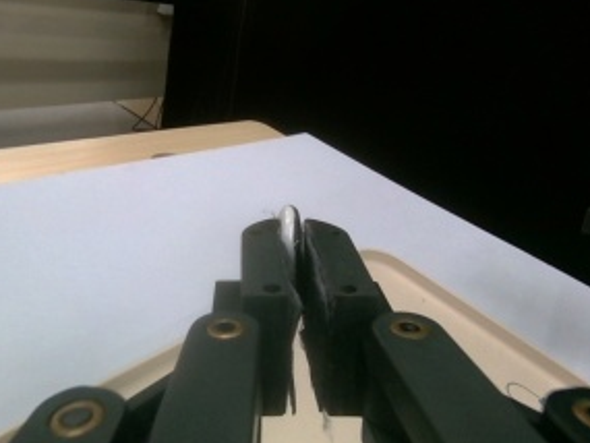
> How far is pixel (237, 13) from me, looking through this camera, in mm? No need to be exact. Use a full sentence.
The distance between the camera and pixel (237, 13) comes out to 1344 mm.
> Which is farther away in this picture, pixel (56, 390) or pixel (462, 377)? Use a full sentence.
Of pixel (56, 390) and pixel (462, 377), the one with the larger depth is pixel (56, 390).
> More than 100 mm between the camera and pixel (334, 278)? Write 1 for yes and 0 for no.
0
